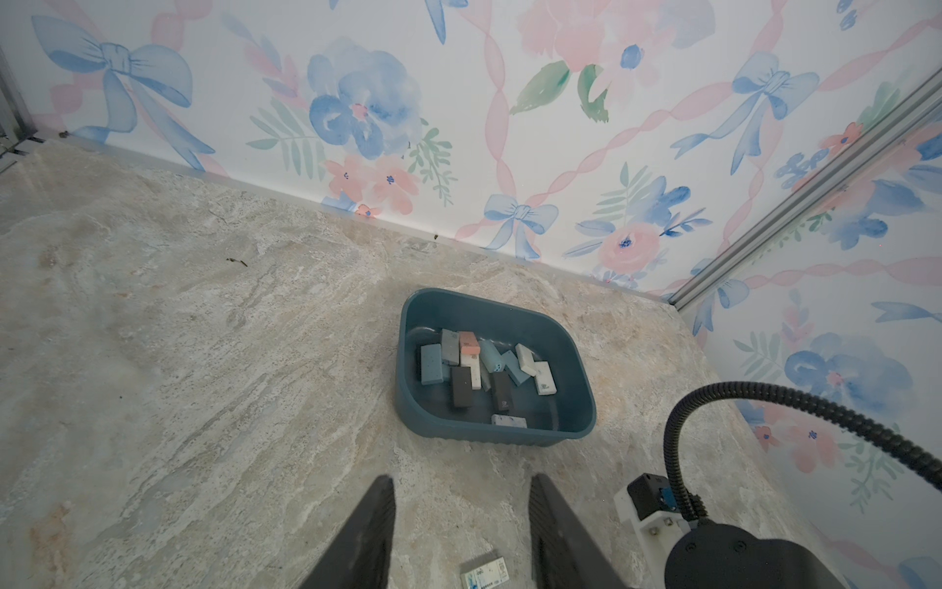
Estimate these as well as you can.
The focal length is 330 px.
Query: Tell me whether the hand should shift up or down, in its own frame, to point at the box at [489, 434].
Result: Move down.
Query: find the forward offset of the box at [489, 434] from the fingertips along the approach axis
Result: Looks like 18.3 cm.
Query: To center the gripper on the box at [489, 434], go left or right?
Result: Right.
